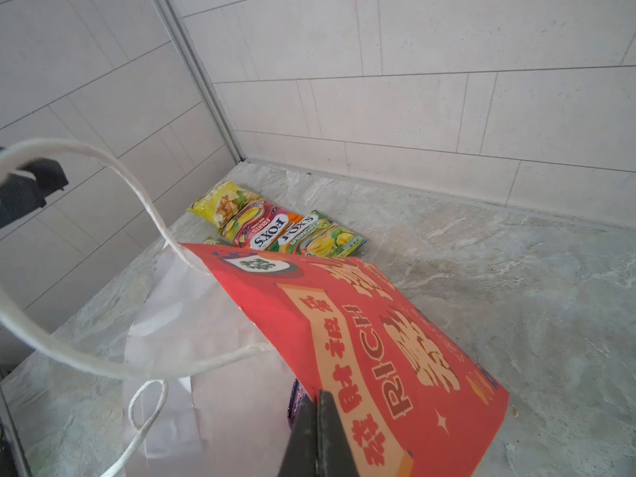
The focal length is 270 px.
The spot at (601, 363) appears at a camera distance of 30.0 cm.
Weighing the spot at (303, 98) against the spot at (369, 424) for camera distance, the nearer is the spot at (369, 424).
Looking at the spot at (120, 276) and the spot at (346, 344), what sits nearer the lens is the spot at (346, 344).
